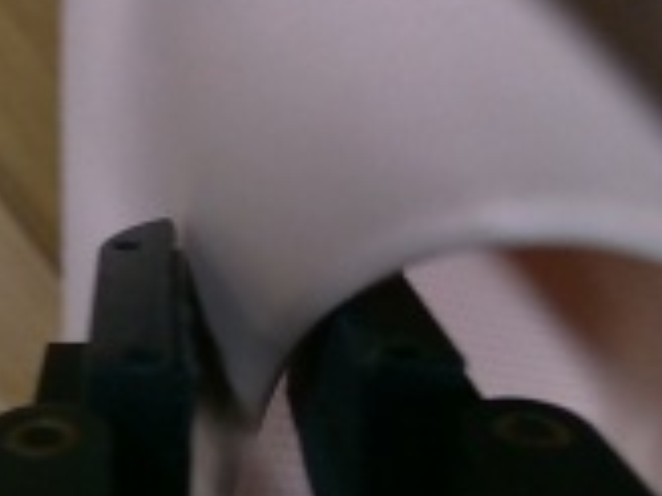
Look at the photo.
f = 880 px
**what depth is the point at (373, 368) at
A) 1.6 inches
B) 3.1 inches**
B) 3.1 inches

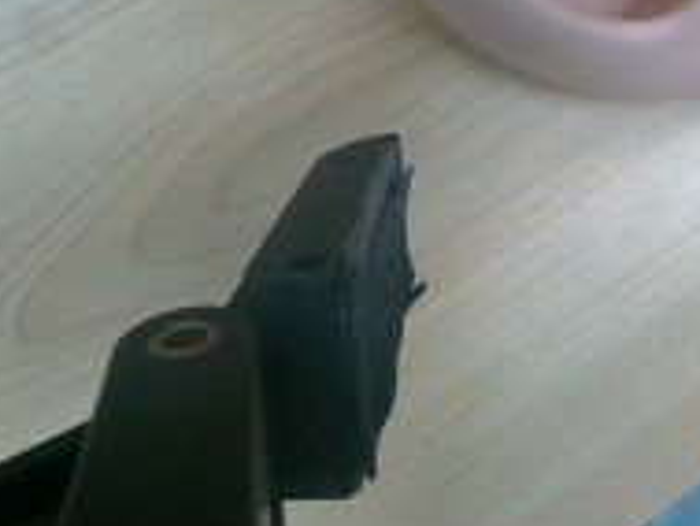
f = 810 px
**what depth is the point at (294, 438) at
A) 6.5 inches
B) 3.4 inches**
B) 3.4 inches

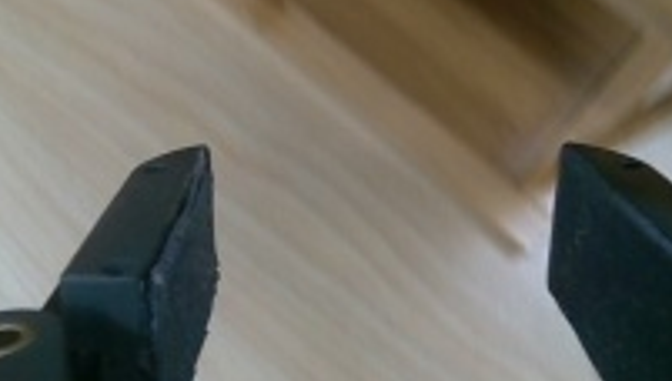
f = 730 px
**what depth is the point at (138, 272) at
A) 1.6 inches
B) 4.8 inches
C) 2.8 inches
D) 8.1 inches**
C) 2.8 inches

